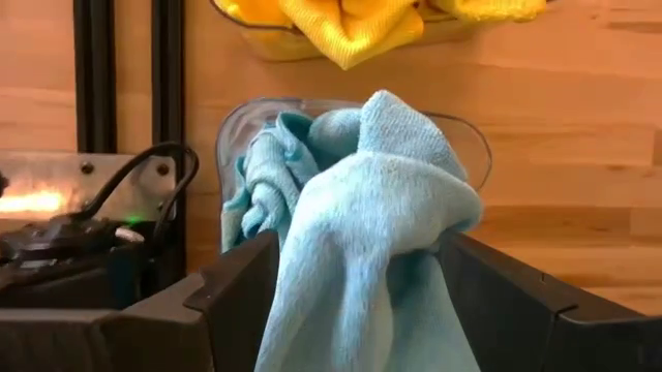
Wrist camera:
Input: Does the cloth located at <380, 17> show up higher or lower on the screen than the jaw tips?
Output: higher
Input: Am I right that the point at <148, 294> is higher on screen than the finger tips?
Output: no
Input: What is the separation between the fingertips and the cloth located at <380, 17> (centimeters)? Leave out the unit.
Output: 16
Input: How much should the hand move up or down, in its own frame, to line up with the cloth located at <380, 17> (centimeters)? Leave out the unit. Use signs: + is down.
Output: -9
